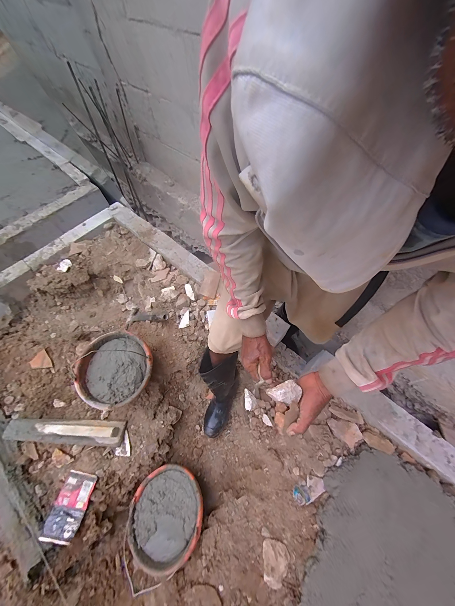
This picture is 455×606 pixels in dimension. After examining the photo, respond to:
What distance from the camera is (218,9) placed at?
0.135 meters

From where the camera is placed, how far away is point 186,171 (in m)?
1.191

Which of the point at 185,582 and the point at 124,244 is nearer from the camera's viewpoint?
the point at 185,582

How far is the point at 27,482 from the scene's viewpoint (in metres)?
0.705

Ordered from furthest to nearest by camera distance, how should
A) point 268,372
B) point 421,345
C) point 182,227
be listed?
point 182,227, point 268,372, point 421,345

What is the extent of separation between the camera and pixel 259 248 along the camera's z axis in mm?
416

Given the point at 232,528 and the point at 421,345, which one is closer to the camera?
the point at 421,345

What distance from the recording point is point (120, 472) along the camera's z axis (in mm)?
748

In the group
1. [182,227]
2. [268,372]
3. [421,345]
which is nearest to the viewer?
[421,345]

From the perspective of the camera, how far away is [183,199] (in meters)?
1.252

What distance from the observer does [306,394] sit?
44.9 cm

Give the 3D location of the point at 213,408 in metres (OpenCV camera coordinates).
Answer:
(-0.060, 0.443, 0.893)

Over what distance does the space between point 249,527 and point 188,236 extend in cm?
138.6

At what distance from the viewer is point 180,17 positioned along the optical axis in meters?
0.700

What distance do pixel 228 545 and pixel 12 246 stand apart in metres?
1.744

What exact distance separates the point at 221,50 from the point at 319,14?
11.9cm

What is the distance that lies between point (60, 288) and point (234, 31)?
128.9 centimetres

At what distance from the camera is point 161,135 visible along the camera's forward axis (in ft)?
3.614

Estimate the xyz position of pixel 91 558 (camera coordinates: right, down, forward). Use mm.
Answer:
(-454, 856, 709)

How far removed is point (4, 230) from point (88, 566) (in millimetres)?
1627

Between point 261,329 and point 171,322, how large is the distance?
1.945ft

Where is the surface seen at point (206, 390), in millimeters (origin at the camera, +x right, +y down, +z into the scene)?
(-93, 382, 925)

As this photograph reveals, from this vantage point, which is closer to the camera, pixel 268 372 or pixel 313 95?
pixel 313 95
